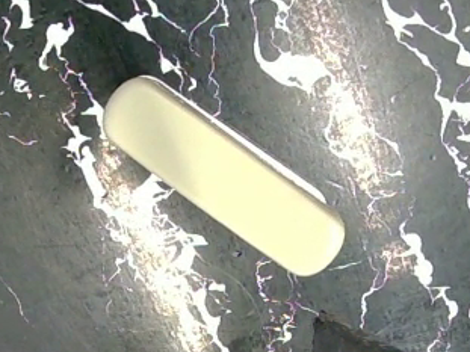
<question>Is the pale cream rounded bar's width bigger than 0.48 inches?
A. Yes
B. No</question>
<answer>A</answer>
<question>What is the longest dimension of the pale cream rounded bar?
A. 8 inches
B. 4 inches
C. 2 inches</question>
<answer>B</answer>
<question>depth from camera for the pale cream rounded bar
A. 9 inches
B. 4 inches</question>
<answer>A</answer>
